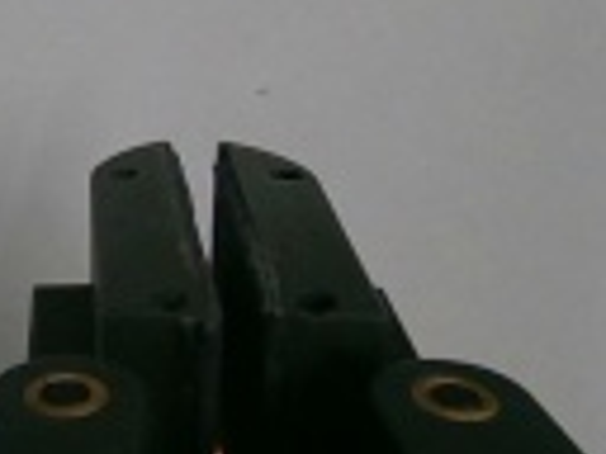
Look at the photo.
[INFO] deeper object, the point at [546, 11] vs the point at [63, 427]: The point at [546, 11]
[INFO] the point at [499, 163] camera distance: 169 millimetres
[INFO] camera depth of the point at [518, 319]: 160 millimetres
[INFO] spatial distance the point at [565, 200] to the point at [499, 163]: 12 millimetres
